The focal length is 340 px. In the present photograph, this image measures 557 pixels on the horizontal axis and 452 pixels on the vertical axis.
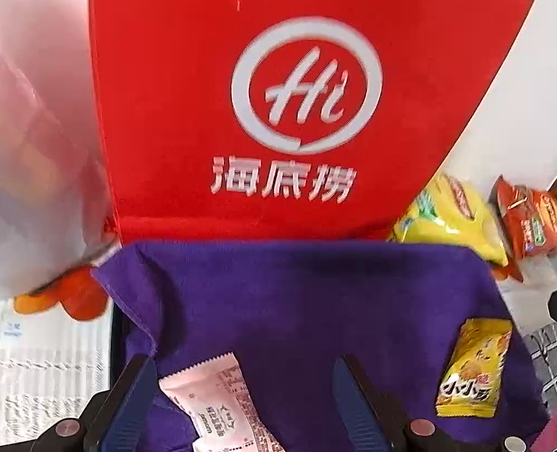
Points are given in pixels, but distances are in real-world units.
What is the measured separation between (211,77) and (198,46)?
0.019m

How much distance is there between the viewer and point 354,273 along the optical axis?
0.916 ft

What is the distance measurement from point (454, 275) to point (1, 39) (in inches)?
17.32

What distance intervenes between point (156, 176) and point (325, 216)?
121 mm

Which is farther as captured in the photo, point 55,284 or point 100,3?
point 55,284

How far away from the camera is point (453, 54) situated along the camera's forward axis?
0.524 ft

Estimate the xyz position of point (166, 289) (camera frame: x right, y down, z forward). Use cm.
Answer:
(-7.7, 4.3, 22.3)

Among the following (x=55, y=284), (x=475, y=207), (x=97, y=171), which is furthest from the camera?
(x=475, y=207)

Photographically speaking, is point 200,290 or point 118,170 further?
point 200,290

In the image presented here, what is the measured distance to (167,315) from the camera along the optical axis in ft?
0.697

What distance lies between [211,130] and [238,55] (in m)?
0.047

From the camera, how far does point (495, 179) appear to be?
0.437 metres

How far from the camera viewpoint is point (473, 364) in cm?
21.4

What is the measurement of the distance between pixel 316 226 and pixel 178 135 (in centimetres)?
12.3

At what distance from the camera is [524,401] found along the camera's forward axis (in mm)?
210

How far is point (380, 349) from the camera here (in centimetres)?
24.5

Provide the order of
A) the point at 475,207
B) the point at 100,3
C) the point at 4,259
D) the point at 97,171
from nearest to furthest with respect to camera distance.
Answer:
the point at 100,3 < the point at 4,259 < the point at 97,171 < the point at 475,207

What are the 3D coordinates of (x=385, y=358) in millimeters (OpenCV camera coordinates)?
(85, 99, 240)

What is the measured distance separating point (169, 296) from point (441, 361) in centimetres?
22.6

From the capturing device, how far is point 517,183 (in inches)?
17.96

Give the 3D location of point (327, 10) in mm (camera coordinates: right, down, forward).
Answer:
(26, -104, 139)

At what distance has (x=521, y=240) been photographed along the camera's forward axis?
0.391 meters

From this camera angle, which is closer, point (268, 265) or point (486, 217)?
point (268, 265)
